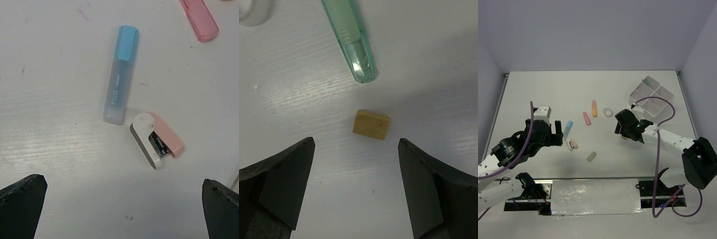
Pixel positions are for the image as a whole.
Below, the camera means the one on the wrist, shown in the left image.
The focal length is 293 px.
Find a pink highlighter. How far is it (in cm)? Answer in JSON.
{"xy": [195, 9], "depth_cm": 35.5}
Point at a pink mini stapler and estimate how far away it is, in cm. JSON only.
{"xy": [156, 140], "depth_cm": 33.0}
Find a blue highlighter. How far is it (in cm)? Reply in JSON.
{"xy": [120, 73], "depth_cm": 33.8}
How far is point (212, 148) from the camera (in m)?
0.358
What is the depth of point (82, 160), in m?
0.339
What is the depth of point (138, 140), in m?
0.335
